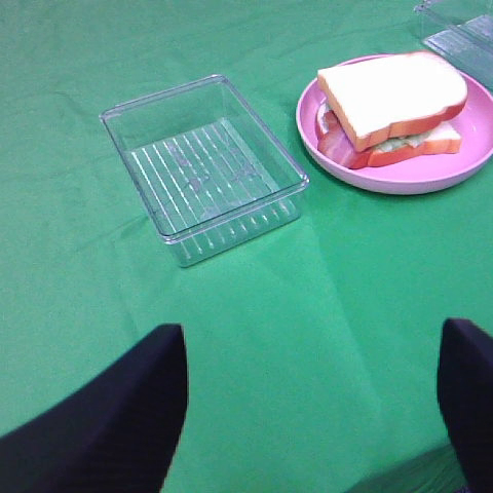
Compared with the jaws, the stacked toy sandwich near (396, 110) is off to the right.
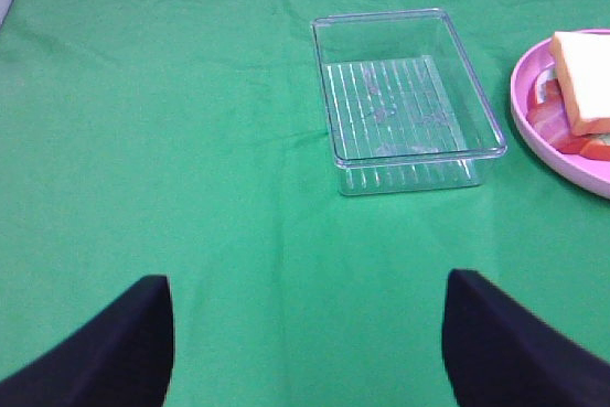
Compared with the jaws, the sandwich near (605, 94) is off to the right.
